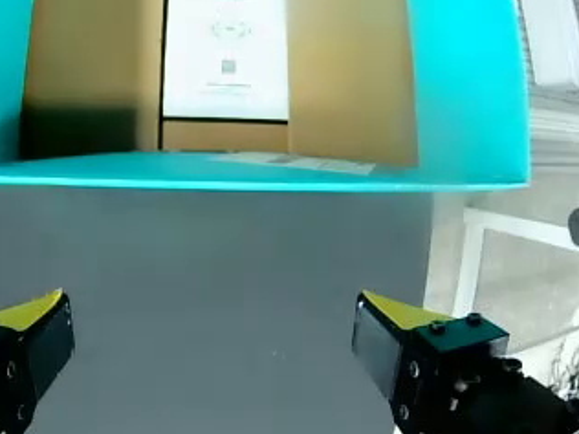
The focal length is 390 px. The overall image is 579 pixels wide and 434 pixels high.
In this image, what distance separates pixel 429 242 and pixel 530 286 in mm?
489

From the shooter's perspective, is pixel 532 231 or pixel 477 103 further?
pixel 532 231

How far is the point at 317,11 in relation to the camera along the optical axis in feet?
1.104

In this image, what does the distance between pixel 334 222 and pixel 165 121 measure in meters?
0.183

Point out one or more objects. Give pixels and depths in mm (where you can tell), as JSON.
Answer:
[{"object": "shoebox", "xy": [215, 173]}, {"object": "white card", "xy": [224, 33], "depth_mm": 324}]

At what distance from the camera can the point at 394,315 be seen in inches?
4.17

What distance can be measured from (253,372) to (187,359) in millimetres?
69

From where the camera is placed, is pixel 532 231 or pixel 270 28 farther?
pixel 532 231

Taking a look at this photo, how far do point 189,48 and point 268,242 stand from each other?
194mm

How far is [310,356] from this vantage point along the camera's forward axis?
391 millimetres

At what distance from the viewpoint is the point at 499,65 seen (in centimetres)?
24.0

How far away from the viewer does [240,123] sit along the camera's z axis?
0.337 m

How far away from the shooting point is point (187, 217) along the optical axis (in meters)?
0.343

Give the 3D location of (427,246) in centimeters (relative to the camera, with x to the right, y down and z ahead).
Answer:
(14.9, 3.4, 39.8)

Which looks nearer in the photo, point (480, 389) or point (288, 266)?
point (480, 389)

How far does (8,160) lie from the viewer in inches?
10.63

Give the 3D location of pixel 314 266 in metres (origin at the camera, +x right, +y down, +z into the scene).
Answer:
(0.025, 0.048, 0.375)

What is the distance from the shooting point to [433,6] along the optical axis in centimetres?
30.7
